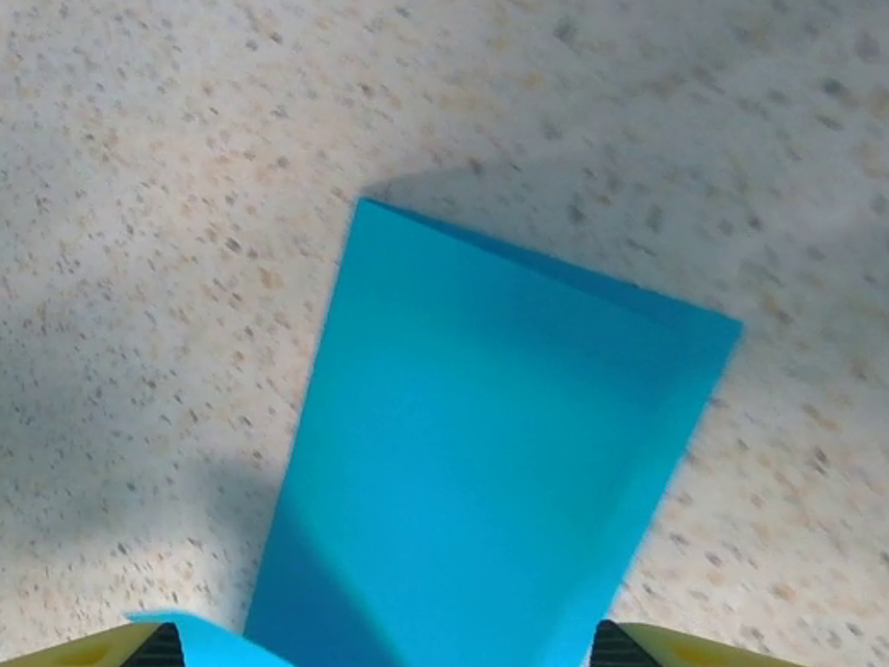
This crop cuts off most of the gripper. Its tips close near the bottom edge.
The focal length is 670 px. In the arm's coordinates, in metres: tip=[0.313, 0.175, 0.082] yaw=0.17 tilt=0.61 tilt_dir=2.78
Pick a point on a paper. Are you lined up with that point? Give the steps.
Paper: at (495, 487)
Going straight down, the gripper lands at: (542, 517)
Error right in the image ≈ -0.011 m
Error up in the image ≈ 0.006 m
Image right, in the arm's axes = (cos(yaw), sin(yaw)) = (cos(0.17), sin(0.17)) = (0.986, 0.169)
Image up, in the arm's axes = (-sin(yaw), cos(yaw)) = (-0.169, 0.986)
Move = error right * image right + error up * image up = -0.011 * (0.986, 0.169) + 0.006 * (-0.169, 0.986) = (-0.012, 0.004) m
Goal = tip + move = (0.313, 0.175) + (-0.012, 0.004) = (0.301, 0.179) m
Length of the move = sqrt((-0.012)^2 + 0.004^2) = 0.013 m
Lined up (within 0.02 m)? 0.013 < 0.02, so yes
